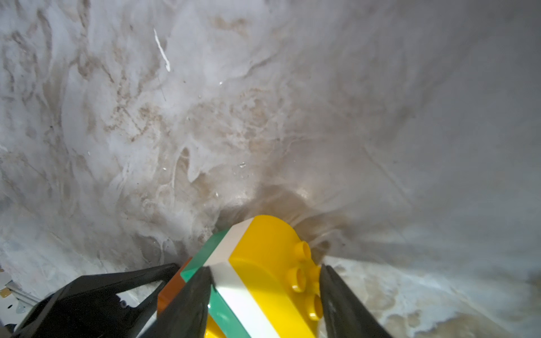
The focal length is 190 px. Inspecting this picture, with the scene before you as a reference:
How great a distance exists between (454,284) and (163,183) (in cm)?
17.0

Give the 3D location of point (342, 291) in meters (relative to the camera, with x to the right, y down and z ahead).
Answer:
(0.030, 0.045, 0.074)

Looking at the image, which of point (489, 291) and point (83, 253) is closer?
point (489, 291)

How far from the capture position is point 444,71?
6.3cm

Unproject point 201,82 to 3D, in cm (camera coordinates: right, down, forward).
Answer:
(-3.3, -4.0, 9.5)

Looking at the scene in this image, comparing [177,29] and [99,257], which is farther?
[99,257]

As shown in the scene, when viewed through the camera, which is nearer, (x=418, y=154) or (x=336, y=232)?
(x=418, y=154)

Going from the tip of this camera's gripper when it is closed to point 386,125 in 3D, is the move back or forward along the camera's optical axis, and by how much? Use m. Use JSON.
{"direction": "back", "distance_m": 0.021}

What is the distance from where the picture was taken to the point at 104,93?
120 millimetres

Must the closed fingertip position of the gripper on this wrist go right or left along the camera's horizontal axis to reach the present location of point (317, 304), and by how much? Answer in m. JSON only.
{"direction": "right", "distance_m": 0.023}

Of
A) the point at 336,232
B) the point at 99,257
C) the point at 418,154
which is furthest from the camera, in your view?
the point at 99,257

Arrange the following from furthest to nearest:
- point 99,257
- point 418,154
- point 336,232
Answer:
1. point 99,257
2. point 336,232
3. point 418,154

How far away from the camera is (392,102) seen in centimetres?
7.1

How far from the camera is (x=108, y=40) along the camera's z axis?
4.12 inches

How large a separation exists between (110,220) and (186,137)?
13.3 cm

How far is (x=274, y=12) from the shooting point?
0.242 ft

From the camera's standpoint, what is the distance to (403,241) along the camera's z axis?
8.8 centimetres

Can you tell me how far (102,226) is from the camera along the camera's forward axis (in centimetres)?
18.4

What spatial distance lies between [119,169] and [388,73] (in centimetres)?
17.5

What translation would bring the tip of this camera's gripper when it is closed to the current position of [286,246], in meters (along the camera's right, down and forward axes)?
(0.010, -0.013, 0.003)

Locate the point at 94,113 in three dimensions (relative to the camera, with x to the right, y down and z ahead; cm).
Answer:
(-11.8, -3.5, 13.0)

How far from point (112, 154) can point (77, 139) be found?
0.123ft

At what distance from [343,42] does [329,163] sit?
1.76 inches

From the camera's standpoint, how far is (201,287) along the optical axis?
0.081 metres

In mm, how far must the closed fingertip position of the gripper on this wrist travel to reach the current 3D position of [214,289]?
29

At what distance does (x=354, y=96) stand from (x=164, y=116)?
3.96 inches

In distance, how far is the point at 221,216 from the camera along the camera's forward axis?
123 millimetres
